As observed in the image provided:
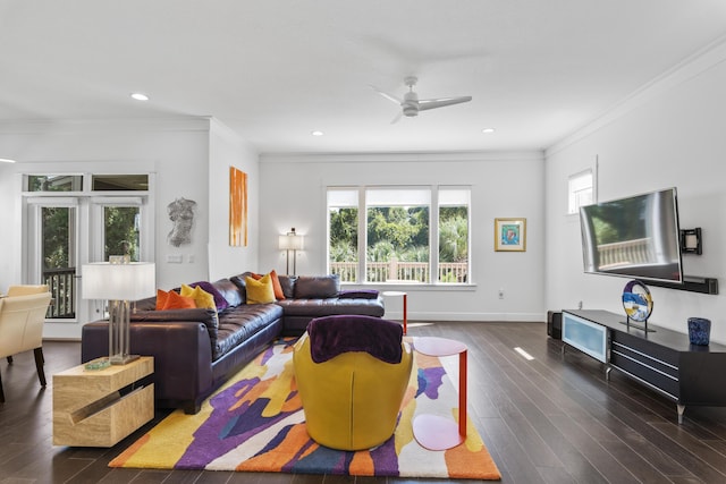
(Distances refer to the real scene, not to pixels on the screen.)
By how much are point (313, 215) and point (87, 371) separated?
4.61 metres

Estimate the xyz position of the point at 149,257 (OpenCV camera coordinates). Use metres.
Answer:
(-2.88, 0.21, 5.09)

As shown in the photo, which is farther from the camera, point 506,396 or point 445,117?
point 445,117

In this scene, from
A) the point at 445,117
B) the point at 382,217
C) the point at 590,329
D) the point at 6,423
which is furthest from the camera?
the point at 382,217

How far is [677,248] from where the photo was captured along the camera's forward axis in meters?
3.24

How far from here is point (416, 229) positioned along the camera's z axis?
6895 millimetres

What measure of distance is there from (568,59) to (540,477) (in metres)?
3.28

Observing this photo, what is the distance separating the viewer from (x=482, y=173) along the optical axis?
6.67 metres

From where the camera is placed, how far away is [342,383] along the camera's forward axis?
2.31 metres

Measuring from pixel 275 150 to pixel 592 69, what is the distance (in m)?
4.81

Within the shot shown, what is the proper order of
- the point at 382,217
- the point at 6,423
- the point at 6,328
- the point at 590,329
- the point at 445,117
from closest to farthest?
the point at 6,423, the point at 6,328, the point at 590,329, the point at 445,117, the point at 382,217

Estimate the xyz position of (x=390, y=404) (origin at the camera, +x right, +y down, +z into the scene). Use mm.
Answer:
(177, 1035, 2414)

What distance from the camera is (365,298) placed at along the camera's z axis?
5676 millimetres

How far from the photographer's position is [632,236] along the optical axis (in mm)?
3812

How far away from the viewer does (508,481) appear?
7.03 feet

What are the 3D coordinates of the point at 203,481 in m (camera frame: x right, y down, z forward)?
(-0.90, 1.35, 2.13)

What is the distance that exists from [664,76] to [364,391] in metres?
4.04

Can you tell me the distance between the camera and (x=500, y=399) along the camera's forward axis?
3285 millimetres

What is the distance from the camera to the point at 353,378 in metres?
2.31

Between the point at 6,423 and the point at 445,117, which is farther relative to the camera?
the point at 445,117

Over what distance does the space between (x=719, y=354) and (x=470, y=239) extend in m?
4.08

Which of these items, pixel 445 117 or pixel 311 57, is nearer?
pixel 311 57

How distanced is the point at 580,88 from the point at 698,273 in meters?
2.10
